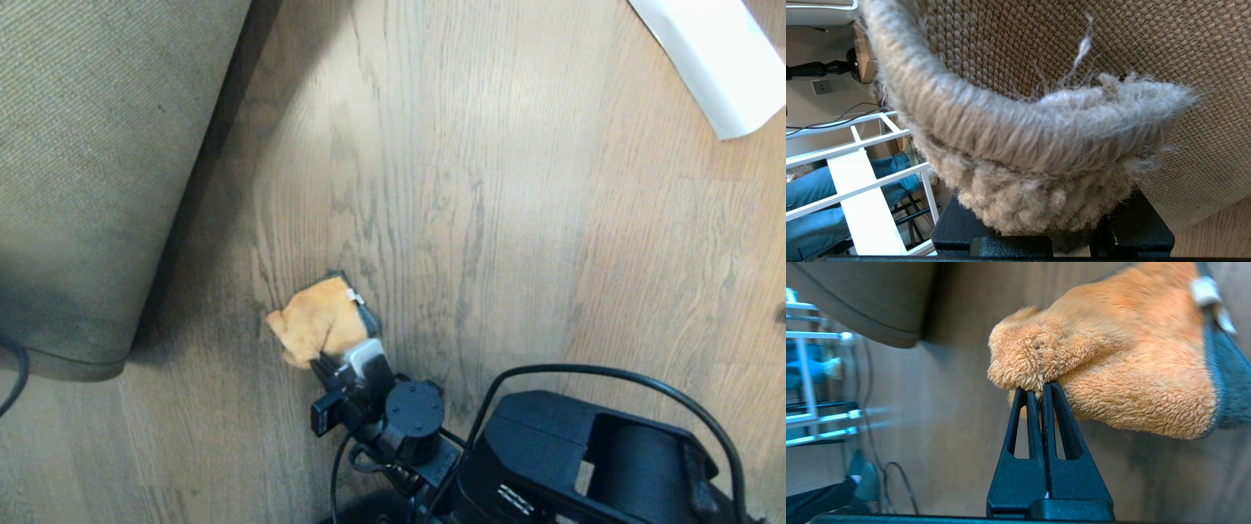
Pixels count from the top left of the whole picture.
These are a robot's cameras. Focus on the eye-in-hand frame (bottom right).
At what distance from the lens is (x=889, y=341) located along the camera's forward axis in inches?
13.95

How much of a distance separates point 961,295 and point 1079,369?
0.806 ft

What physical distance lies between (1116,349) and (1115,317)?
2.0 cm

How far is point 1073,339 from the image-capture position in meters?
0.133

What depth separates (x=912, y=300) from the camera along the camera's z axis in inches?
12.57

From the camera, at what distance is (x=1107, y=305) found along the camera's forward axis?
0.143 meters

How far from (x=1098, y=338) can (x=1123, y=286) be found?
40 mm

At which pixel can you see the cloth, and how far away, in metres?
[1113,353], 0.137 metres

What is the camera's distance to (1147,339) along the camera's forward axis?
0.136 m

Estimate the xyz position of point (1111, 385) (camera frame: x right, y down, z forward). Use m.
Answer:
(0.051, -0.004, 0.130)

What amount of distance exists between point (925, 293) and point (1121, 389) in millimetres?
310

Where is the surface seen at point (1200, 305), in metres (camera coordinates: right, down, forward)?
(0.102, -0.050, 0.131)

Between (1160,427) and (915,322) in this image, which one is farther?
(915,322)

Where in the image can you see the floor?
(949, 414)

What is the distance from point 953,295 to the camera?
0.331 m

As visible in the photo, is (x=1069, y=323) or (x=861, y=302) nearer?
(x=1069, y=323)

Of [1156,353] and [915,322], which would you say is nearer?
[1156,353]

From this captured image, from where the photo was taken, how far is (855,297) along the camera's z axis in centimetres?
26.5

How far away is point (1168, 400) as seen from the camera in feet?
0.402
